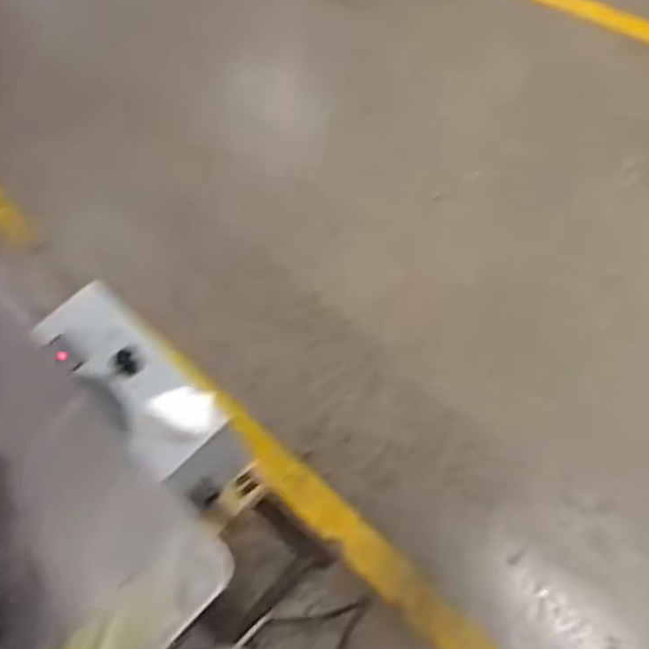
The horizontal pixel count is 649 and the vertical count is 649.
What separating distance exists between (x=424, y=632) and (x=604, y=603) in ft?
1.134

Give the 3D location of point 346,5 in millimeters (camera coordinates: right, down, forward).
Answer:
(75, -1075, 2177)

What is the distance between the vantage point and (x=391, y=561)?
135.2cm

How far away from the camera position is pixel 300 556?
53.74 inches

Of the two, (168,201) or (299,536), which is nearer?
(299,536)

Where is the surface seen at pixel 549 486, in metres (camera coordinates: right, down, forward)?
(0.471, 0.340, 1.395)

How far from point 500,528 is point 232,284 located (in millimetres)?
892

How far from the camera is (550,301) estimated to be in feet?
6.151

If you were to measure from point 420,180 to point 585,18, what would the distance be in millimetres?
671

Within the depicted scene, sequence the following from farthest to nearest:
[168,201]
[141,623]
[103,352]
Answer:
1. [168,201]
2. [103,352]
3. [141,623]

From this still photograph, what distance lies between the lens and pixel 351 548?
1.359m

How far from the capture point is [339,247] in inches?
72.19

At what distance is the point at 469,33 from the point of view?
201.5 centimetres

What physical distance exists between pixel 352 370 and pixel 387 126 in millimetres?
882

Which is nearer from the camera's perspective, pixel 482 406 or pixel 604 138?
pixel 482 406

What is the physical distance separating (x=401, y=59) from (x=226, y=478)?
1.671 meters

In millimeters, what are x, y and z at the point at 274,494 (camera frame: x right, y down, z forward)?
(-103, 351, 1374)

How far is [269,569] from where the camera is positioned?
1.348 m

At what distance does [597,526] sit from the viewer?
1.333m

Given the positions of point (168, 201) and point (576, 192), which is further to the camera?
point (168, 201)

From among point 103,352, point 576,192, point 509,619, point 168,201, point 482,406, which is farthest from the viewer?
point 168,201

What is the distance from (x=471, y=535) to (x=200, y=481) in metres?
0.817

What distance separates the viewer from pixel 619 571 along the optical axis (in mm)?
1283
